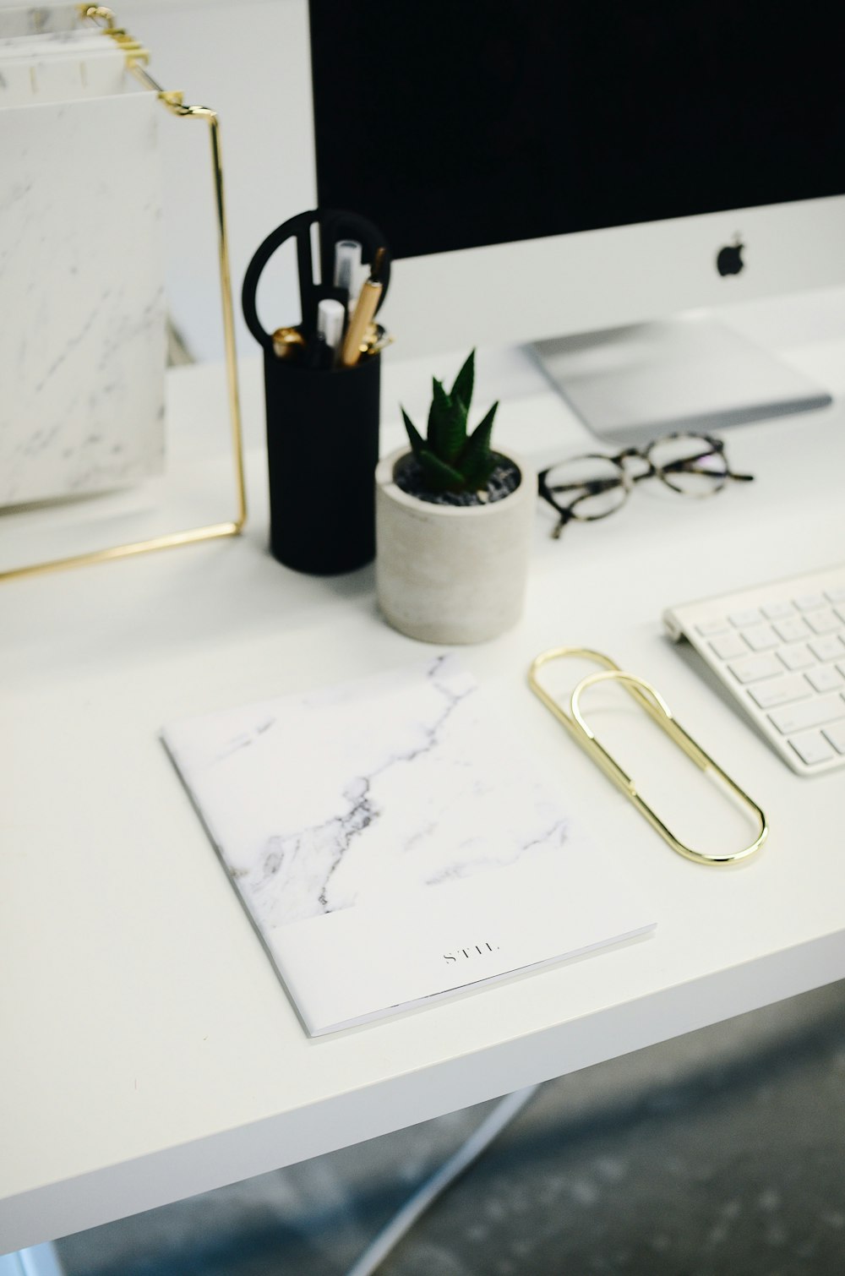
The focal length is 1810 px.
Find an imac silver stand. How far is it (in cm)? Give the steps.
Location: (673, 378)
Endpoints: (545, 373), (826, 390)
Span in the image = sqrt((826 - 545)^2 + (390 - 373)^2) = 282 px
Actual span: about 17.3 cm
Depth = focal length * actual span / span in the image = 1810 * 17.3 / 282 = 111.0 cm
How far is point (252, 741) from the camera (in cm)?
82.4
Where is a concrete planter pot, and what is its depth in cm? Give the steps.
Location: (449, 560)
Endpoints: (375, 515), (521, 603)
Span in the image = sqrt((521 - 375)^2 + (603 - 515)^2) = 170 px
Actual span: about 8.2 cm
Depth = focal length * actual span / span in the image = 1810 * 8.2 / 170 = 87.3 cm
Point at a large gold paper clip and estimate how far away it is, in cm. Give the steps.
Location: (662, 721)
Endpoints: (544, 652), (750, 853)
Span in the image = sqrt((750 - 544)^2 + (853 - 652)^2) = 288 px
Actual span: about 13.4 cm
Depth = focal length * actual span / span in the image = 1810 * 13.4 / 288 = 84.2 cm
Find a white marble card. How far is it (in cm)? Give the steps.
Location: (394, 843)
Endpoints: (164, 737), (639, 932)
Span in the image = sqrt((639 - 164)^2 + (932 - 737)^2) = 513 px
Actual span: about 22.1 cm
Depth = focal length * actual span / span in the image = 1810 * 22.1 / 513 = 78.0 cm
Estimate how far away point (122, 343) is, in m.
0.91
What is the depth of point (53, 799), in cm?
80.0
